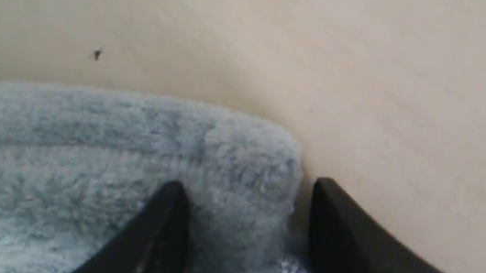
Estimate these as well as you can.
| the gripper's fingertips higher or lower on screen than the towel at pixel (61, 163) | lower |
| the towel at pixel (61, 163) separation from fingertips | 4.9 centimetres |
